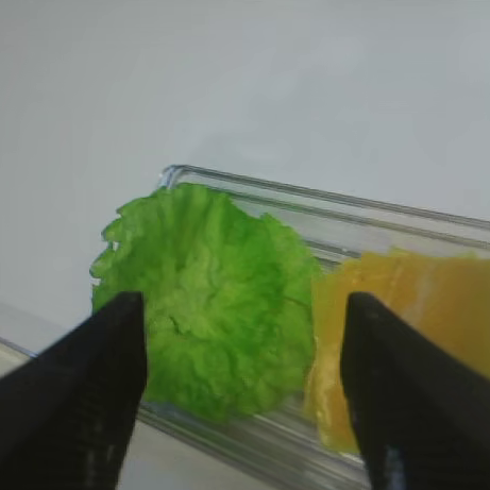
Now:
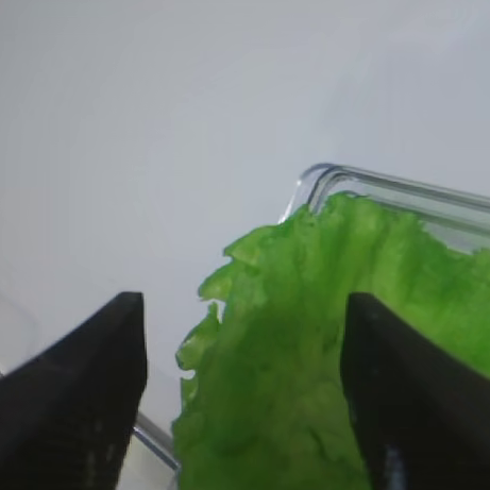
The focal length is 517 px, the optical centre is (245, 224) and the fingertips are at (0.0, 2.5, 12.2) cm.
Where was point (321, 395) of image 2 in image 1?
[175, 296]
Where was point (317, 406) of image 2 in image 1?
[173, 301]
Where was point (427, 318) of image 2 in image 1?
[236, 251]
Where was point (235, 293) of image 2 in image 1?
[124, 235]
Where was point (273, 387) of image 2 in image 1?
[147, 289]
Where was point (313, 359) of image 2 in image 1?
[170, 274]
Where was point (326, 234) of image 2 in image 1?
[176, 203]
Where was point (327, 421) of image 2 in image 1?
[179, 310]
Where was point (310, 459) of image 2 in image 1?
[170, 332]
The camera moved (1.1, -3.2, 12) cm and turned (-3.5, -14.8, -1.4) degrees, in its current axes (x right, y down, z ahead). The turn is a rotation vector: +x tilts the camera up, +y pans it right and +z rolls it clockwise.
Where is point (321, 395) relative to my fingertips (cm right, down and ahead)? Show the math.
Same point in image 1: (175, 296)
Lens distortion: small
With the camera's turn undone = (175, 296) rotated by (3.5, 14.8, 1.4) degrees = (308, 264)
Parallax in y = 264 - 395 = -131 px
Pixels from centre = 264 - 224 = 40 px
Depth = (focal length · move down - pixels from centre · move ahead) / parallax = (517 · (-3.2) - 40 · 12) / (-131) = (-1654.4 - 480) / (-131) = -2134.4 / (-131) = 16.3 cm
Right of the camera = (x - centre x) · depth / focal length = (321 - 245) · 16.3 / 517 = 2.4 cm
Down from the camera = (y - centre y) · depth / focal length = (395 - 224) · 16.3 / 517 = 5.4 cm
Offset = (right, down, depth) - fingertips = (2.4, 5.4, 16.3) - (0.0, 2.5, 12.2) = (2.4, 2.9, 4.1) cm
Between the fingers? no
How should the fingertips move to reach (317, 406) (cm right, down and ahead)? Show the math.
Same point in image 1: (173, 301)
Lens distortion: small
With the camera's turn undone = (173, 301) rotated by (3.5, 14.8, 1.4) degrees = (306, 269)
Parallax in y = 269 - 406 = -137 px
Pixels from centre = 269 - 224 = 45 px
Depth = (focal length · move down - pixels from centre · move ahead) / parallax = (517 · (-3.2) - 45 · 12) / (-137) = (-1654.4 - 540) / (-137) = -2194.4 / (-137) = 16.0 cm
Right of the camera = (x - centre x) · depth / focal length = (317 - 245) · 16.0 / 517 = 2.2 cm
Down from the camera = (y - centre y) · depth / focal length = (406 - 224) · 16.0 / 517 = 5.6 cm
Offset = (right, down, depth) - fingertips = (2.2, 5.6, 16.0) - (0.0, 2.5, 12.2) = (2.2, 3.1, 3.8) cm
Between the fingers? no
